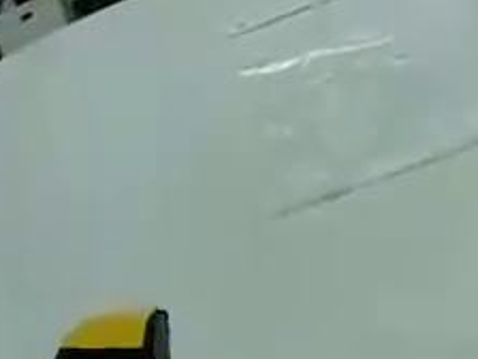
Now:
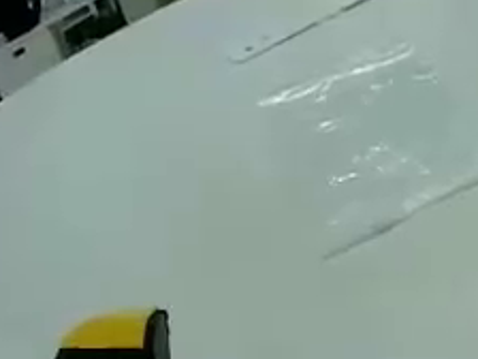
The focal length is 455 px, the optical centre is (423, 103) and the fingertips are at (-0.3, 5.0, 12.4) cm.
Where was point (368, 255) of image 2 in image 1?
[317, 219]
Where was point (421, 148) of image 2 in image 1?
[383, 125]
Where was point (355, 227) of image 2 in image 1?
[308, 191]
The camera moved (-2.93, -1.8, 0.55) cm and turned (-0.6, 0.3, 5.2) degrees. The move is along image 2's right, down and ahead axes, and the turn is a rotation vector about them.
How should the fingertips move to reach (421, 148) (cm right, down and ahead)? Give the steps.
Same point in image 1: (383, 125)
Lens distortion: small
Corrected for the turn = (383, 125) rotated by (0.6, -0.3, -5.2) degrees = (383, 124)
Shift in x = 383 - 421 = -38 px
Pixels from centre = 383 - 423 = -40 px
Depth = (focal length * move right - pixels from centre * move ahead) / shift = (455 * (-2.93) - (-40) * 0.55) / (-38) = (-1333.15 - (-22)) / (-38) = -1311.15 / (-38) = 34.5 cm
Right of the camera = (x - centre x) * depth / focal length = (421 - 423) * 34.5 / 455 = -0.2 cm
Down from the camera = (y - centre y) * depth / focal length = (148 - 103) * 34.5 / 455 = 3.4 cm
Offset = (right, down, depth) - fingertips = (-0.2, 3.4, 34.5) - (-0.3, 5.0, 12.4) = (0.1, -1.6, 22.1) cm
Between the fingers? no
